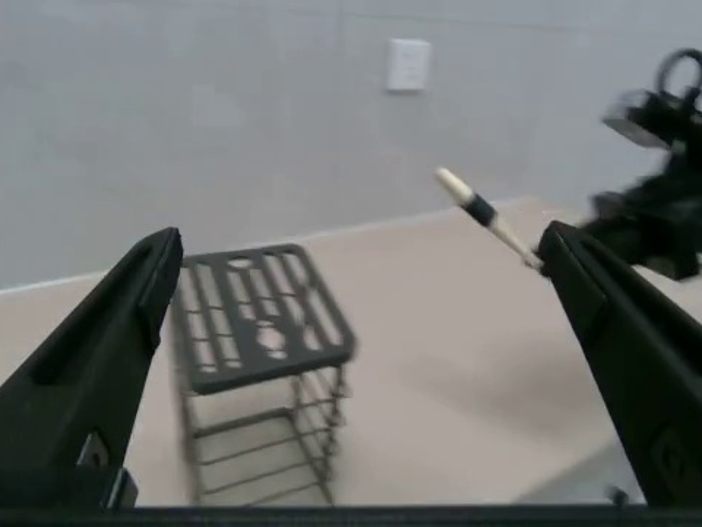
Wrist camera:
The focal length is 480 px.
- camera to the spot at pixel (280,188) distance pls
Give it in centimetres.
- 84 centimetres
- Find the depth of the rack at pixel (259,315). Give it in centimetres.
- 32 centimetres
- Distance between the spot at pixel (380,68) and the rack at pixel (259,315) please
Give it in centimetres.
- 67 centimetres
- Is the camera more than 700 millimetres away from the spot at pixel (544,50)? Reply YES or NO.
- YES
